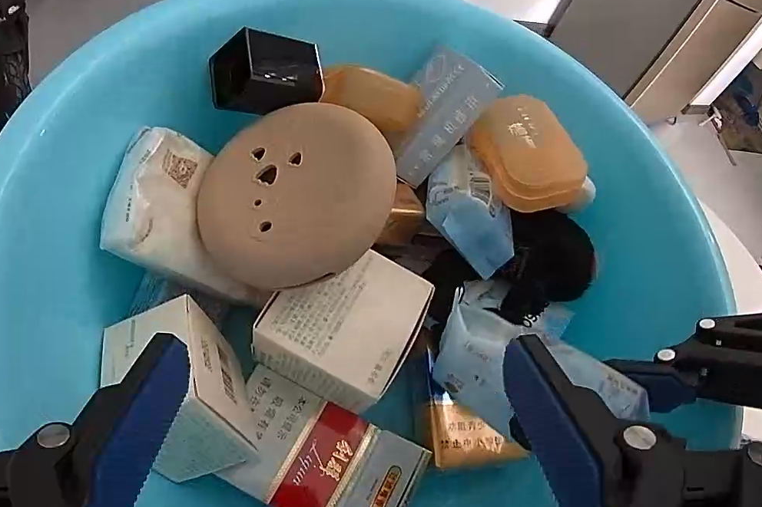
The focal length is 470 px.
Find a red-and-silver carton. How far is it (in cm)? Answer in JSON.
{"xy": [339, 469], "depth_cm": 18.0}
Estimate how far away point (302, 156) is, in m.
0.182
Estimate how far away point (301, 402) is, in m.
0.196
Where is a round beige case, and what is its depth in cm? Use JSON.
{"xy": [297, 197], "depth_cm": 17.4}
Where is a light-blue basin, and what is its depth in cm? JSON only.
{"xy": [40, 232], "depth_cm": 13.5}
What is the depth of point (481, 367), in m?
0.151
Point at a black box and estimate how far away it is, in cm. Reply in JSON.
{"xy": [266, 70], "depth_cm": 18.4}
